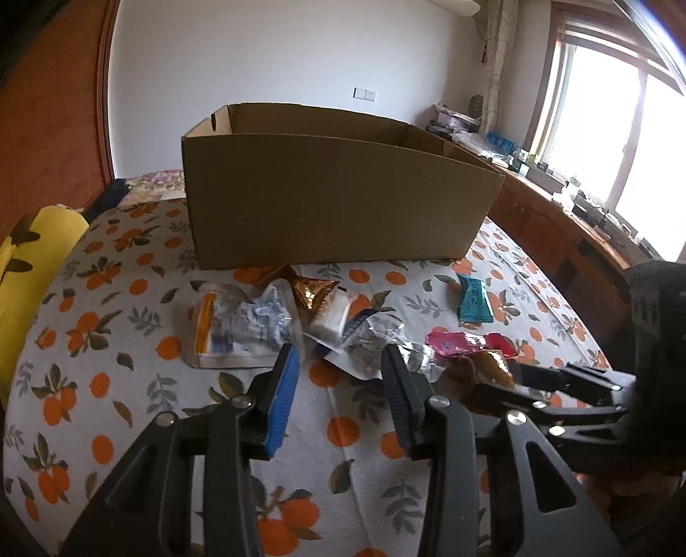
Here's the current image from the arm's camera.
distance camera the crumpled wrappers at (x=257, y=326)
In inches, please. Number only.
6.7

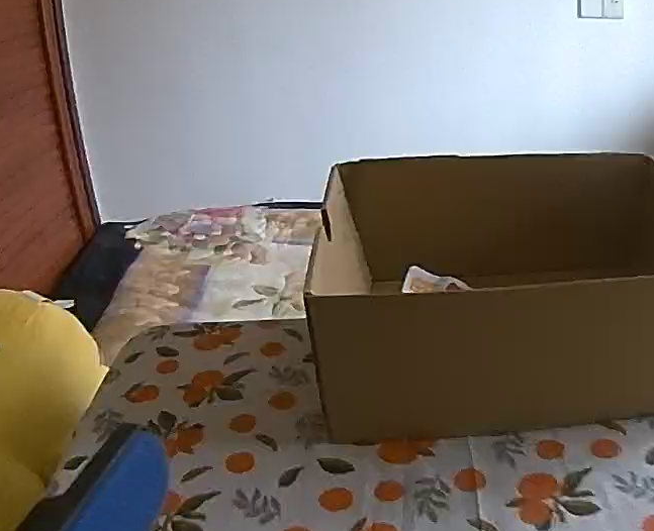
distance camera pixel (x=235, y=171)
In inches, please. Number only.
87.6

